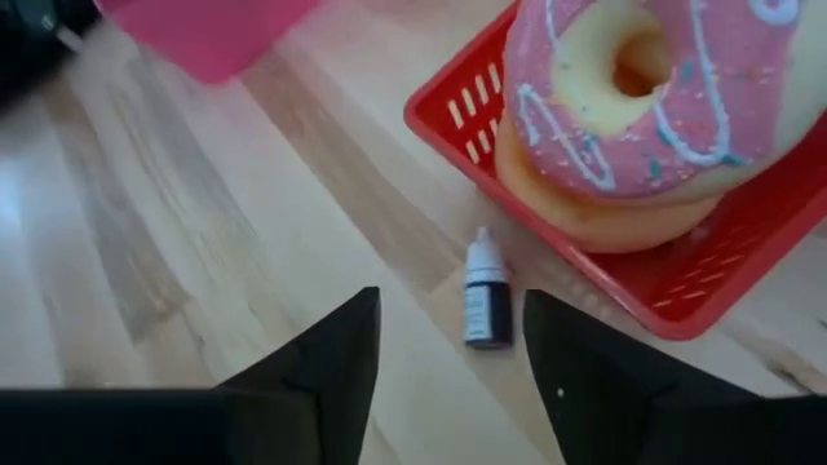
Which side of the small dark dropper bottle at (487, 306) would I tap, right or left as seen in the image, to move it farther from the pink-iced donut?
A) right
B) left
A)
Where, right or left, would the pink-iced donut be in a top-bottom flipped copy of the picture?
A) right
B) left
A)
